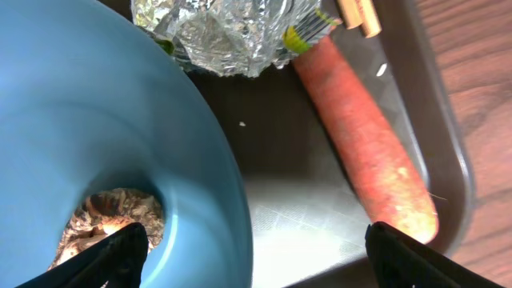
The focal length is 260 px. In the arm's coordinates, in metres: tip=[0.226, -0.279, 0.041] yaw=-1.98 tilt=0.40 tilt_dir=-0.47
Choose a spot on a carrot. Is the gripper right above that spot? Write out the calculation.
Carrot: at (392, 192)
Spot straight below the gripper: (255, 231)
Gap right in the picture: about 0.060 m
Gap up in the picture: about 0.013 m
Picture right, in the arm's axes = (cos(yaw), sin(yaw)) = (cos(-1.98), sin(-1.98)) = (-0.398, -0.917)
Picture up, in the arm's axes = (-sin(yaw), cos(yaw)) = (0.917, -0.398)
Move = gap right * picture right + gap up * picture up = 0.060 * (-0.398, -0.917) + 0.013 * (0.917, -0.398) = (-0.012, -0.060) m
New position = tip + move = (0.226, -0.279) + (-0.012, -0.060) = (0.214, -0.339) m
Length of the move = sqrt((-0.012)^2 + (-0.060)^2) = 0.061 m
Lined up (within 0.02 m)? 0.061 >= 0.02, so no
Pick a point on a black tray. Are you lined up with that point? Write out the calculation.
Black tray: at (310, 219)
Spot straight below the gripper: (255, 231)
Gap right in the picture: about 0.030 m
Gap up in the picture: about -0.010 m (measured parallel to the ground, though from here the point appears above the landing spot)
Picture right, in the arm's axes = (cos(yaw), sin(yaw)) = (cos(-1.98), sin(-1.98)) = (-0.398, -0.917)
Picture up, in the arm's axes = (-sin(yaw), cos(yaw)) = (0.917, -0.398)
Move = gap right * picture right + gap up * picture up = 0.030 * (-0.398, -0.917) + (-0.010) * (0.917, -0.398) = (-0.021, -0.024) m
New position = tip + move = (0.226, -0.279) + (-0.021, -0.024) = (0.205, -0.303) m
Length of the move = sqrt((-0.021)^2 + (-0.024)^2) = 0.032 m
Lined up (within 0.02 m)? 0.032 >= 0.02, so no
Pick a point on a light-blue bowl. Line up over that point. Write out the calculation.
Light-blue bowl: at (109, 125)
Spot straight below the gripper: (255, 231)
Gap right in the picture: about -0.075 m
Gap up in the picture: about 0.040 m
Picture right, in the arm's axes = (cos(yaw), sin(yaw)) = (cos(-1.98), sin(-1.98)) = (-0.398, -0.917)
Picture up, in the arm's axes = (-sin(yaw), cos(yaw)) = (0.917, -0.398)
Move = gap right * picture right + gap up * picture up = -0.075 * (-0.398, -0.917) + 0.040 * (0.917, -0.398) = (0.067, 0.053) m
New position = tip + move = (0.226, -0.279) + (0.067, 0.053) = (0.293, -0.226) m
Length of the move = sqrt(0.067^2 + 0.053^2) = 0.085 m
Lined up before moving (within 0.02 m)? 0.085 >= 0.02, so no
